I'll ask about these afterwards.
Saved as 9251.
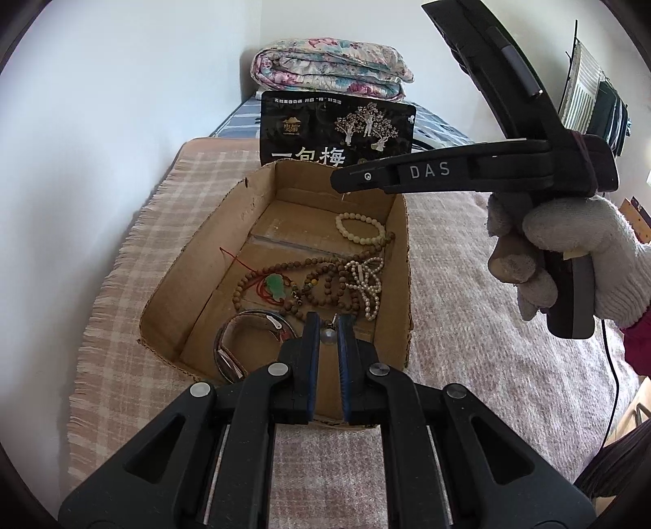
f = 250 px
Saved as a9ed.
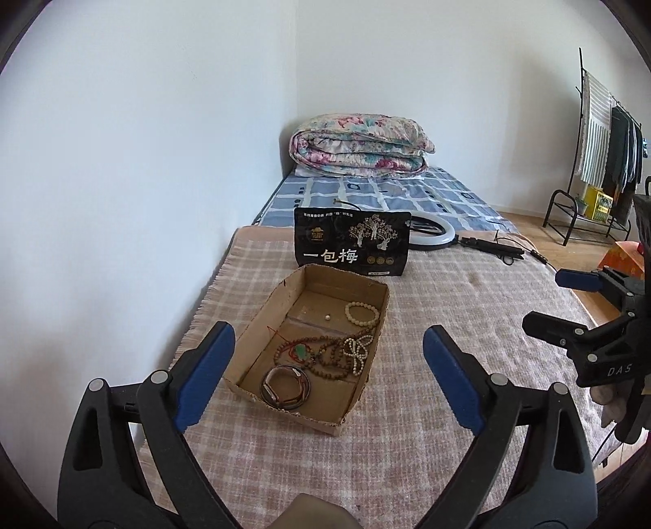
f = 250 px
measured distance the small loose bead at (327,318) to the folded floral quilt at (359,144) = 1000 millimetres
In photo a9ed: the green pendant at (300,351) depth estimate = 365 millimetres
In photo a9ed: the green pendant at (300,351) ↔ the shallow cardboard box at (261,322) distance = 76 millimetres
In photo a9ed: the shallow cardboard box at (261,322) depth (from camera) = 360 millimetres
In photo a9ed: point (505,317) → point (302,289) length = 424 millimetres
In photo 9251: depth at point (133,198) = 290 millimetres
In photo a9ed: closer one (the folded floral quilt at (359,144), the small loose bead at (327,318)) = The small loose bead
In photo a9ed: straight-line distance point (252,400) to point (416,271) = 438 millimetres
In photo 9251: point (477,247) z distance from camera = 321 millimetres
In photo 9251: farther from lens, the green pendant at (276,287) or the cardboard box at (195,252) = The green pendant
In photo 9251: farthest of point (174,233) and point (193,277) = Point (174,233)
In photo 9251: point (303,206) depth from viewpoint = 326 millimetres
